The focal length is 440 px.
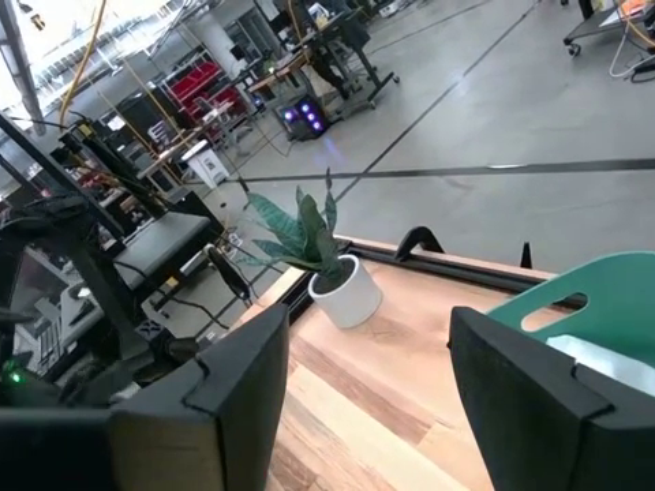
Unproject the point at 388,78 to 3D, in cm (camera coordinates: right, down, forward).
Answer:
(70.6, -193.9, 515.3)

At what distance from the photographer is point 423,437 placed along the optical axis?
48.3 cm

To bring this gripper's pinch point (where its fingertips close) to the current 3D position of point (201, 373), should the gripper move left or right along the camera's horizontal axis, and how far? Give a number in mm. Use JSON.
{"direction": "left", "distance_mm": 31}

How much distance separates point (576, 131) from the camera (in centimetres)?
244.7

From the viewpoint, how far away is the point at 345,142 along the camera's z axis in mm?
4674

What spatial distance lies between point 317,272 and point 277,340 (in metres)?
0.603

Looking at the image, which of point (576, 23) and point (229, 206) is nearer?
point (576, 23)

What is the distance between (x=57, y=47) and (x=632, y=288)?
565.6cm

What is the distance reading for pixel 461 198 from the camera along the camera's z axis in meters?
2.591

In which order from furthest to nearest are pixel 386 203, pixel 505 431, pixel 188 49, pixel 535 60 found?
pixel 188 49, pixel 535 60, pixel 386 203, pixel 505 431

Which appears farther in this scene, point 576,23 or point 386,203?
point 576,23

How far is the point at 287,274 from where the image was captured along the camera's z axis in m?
0.967

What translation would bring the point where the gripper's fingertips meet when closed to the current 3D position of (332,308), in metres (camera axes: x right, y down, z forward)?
(-0.003, 0.080, 0.584)

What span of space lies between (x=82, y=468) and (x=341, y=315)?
0.668 m

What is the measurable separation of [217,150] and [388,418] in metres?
5.736

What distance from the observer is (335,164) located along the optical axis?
14.316 feet

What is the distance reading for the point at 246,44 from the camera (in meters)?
5.397

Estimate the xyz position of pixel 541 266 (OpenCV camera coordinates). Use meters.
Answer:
(0.881, 0.087, 1.822)

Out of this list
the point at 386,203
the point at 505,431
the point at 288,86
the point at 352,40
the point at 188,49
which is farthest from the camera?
the point at 288,86

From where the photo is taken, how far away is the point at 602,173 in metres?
2.054

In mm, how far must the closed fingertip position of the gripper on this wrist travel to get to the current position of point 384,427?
461

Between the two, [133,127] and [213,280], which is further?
[133,127]

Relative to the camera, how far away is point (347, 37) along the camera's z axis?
15.595 feet

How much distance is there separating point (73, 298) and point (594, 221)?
196.5cm

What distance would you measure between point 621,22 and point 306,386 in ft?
10.692

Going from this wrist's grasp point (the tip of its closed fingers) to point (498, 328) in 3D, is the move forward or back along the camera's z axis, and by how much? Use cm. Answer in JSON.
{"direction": "back", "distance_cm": 2.0}

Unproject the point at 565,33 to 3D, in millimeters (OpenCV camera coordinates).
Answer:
(1937, -1726, 3586)
